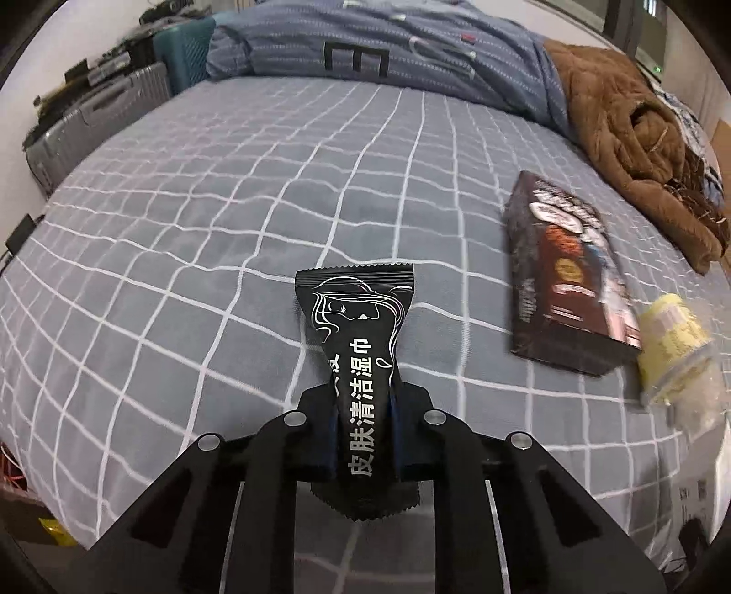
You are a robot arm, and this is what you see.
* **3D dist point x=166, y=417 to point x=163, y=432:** 0.8 cm
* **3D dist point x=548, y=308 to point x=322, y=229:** 15.5 cm
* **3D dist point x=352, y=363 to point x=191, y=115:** 56.5 cm
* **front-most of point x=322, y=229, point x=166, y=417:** point x=166, y=417
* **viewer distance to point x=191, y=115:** 37.4 cm
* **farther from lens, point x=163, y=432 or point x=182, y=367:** point x=182, y=367
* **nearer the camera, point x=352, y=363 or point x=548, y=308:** point x=352, y=363
